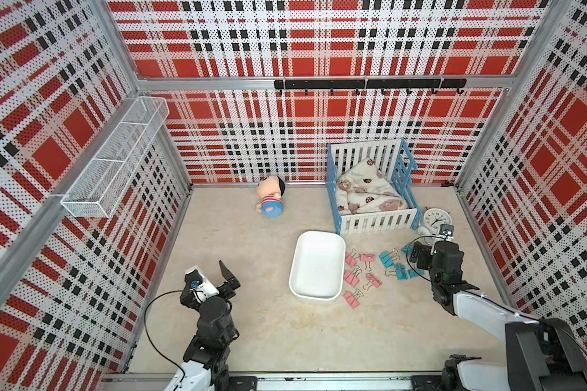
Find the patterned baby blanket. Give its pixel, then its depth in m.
(362, 189), 1.192 m
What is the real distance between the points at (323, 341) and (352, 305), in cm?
14.0
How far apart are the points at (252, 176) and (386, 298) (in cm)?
75.0
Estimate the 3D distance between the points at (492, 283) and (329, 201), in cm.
63.5
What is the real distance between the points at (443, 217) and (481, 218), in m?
0.206
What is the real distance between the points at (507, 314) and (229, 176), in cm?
109.2
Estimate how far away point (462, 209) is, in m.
1.154
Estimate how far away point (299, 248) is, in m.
0.968
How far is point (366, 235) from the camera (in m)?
1.081
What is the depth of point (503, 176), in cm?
100.8
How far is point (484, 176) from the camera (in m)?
1.122
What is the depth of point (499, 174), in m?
1.031
